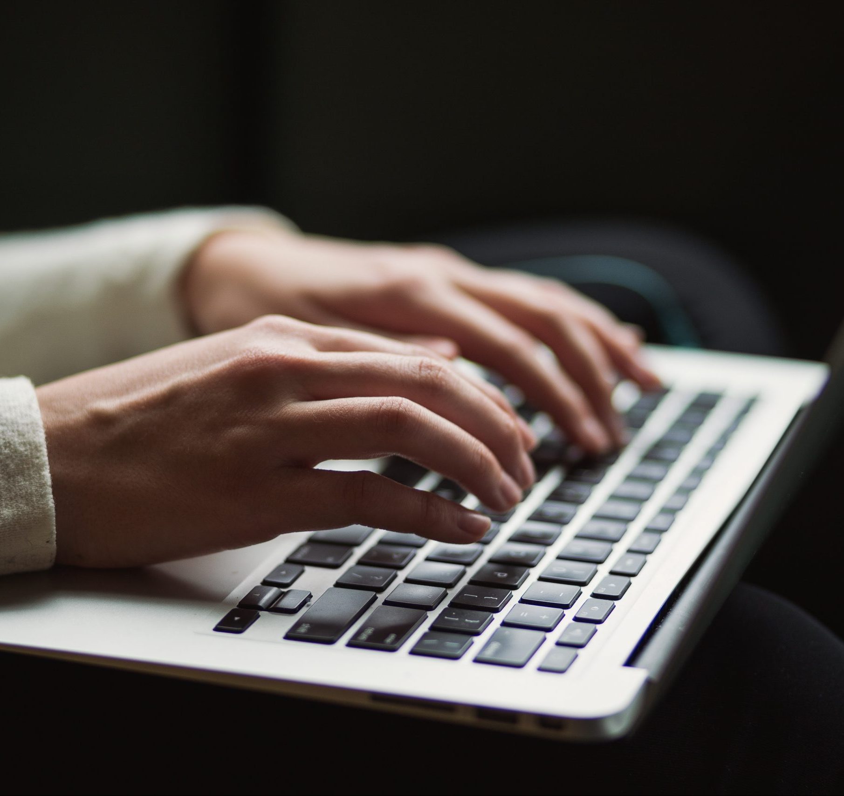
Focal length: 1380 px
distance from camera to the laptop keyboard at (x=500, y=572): 472 millimeters
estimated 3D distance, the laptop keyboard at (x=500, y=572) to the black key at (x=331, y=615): 63 millimeters
